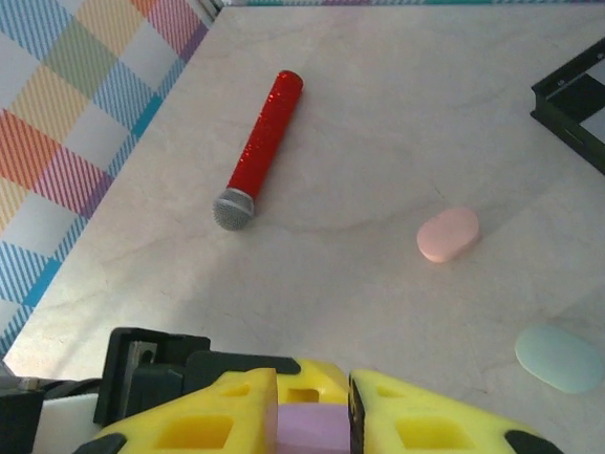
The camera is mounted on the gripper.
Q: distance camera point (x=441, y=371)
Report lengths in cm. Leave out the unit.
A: 36.1
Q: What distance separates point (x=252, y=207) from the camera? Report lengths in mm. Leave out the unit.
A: 507
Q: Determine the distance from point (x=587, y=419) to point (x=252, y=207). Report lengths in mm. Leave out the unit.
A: 383
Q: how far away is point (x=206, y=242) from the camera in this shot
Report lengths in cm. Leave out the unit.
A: 54.4
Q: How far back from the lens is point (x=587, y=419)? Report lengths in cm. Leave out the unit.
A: 30.4
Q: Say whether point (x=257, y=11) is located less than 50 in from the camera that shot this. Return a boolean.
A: True
